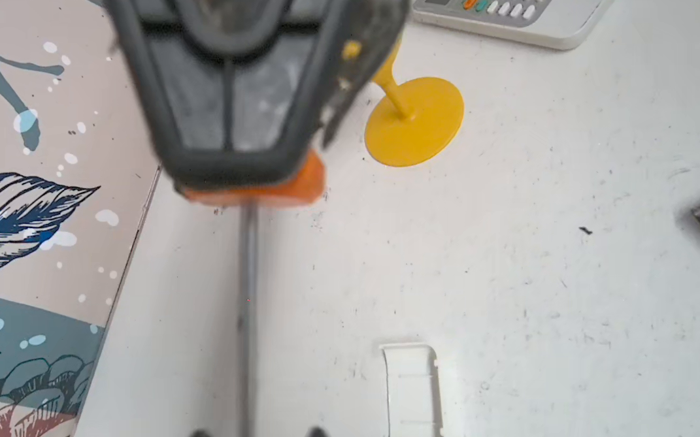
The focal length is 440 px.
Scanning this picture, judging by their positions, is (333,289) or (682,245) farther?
(333,289)

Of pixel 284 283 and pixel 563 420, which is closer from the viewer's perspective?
pixel 563 420

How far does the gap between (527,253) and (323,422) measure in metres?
0.155

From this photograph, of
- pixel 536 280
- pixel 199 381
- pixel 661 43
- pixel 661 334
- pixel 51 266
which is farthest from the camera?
pixel 51 266

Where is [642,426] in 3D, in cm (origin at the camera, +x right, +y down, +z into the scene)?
(12.2, 8.4, 23.0)

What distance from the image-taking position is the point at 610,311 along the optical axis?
253 millimetres

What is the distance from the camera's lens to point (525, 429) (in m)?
0.246

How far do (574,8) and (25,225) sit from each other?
499 millimetres

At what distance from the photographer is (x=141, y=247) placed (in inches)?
17.97

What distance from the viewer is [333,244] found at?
0.341 metres

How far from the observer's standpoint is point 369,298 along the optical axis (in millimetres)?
310

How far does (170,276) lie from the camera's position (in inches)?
16.24

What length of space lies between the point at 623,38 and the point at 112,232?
49.2 cm

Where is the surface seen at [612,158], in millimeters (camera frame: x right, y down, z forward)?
(139, -32, 281)

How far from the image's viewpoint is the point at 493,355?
0.265 metres

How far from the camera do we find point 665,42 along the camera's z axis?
29.5cm

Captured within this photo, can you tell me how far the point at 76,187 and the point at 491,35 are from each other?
0.432m
